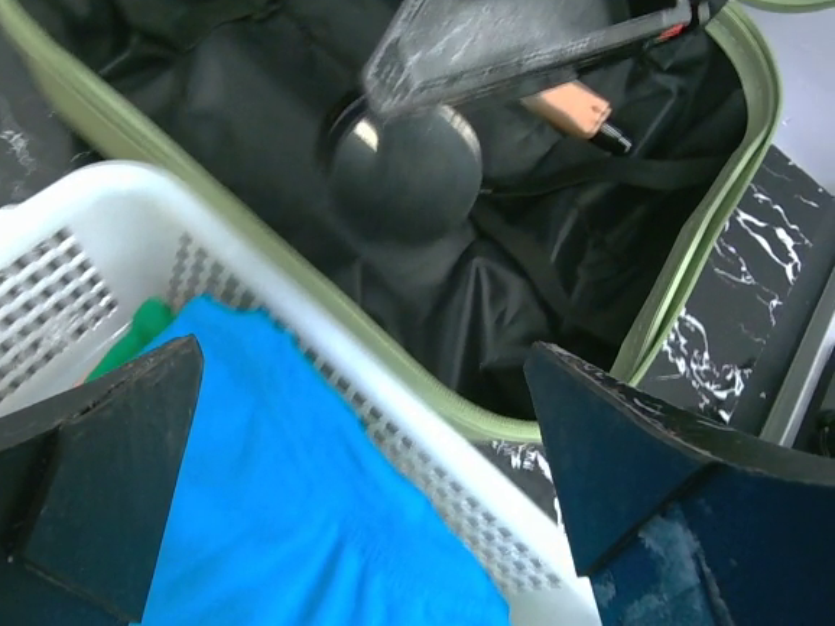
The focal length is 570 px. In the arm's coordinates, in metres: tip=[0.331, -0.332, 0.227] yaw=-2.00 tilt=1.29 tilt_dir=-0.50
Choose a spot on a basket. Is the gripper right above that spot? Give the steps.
Basket: at (23, 301)
Spot straight below the gripper: (307, 423)
Offset right in the image ≈ -0.134 m
Offset up in the image ≈ 0.055 m
Image right, in the arm's axes = (cos(yaw), sin(yaw)) = (cos(-2.00), sin(-2.00)) = (-0.416, -0.909)
Image up, in the arm's axes = (-sin(yaw), cos(yaw)) = (0.909, -0.416)
Move = offset right × image right + offset up × image up = -0.134 × (-0.416, -0.909) + 0.055 × (0.909, -0.416) = (0.106, 0.099) m
Goal = tip + move = (0.331, -0.332) + (0.106, 0.099) = (0.437, -0.233) m
Distance to move = √(0.106² + 0.099²) = 0.145 m
Lined up (within 0.02 m)? 0.145 ≥ 0.02, so no
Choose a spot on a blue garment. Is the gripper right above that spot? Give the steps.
Blue garment: at (296, 528)
Spot straight below the gripper: (307, 423)
Offset right in the image ≈ -0.001 m
Offset up in the image ≈ -0.042 m
Image right, in the arm's axes = (cos(yaw), sin(yaw)) = (cos(-2.00), sin(-2.00)) = (-0.416, -0.909)
Image up, in the arm's axes = (-sin(yaw), cos(yaw)) = (0.909, -0.416)
Move = offset right × image right + offset up × image up = -0.001 × (-0.416, -0.909) + (-0.042) × (0.909, -0.416) = (-0.038, 0.018) m
Goal = tip + move = (0.331, -0.332) + (-0.038, 0.018) = (0.293, -0.314) m
Distance to move = √((-0.038)² + 0.018²) = 0.042 m
Lined up (within 0.02 m)? 0.042 ≥ 0.02, so no
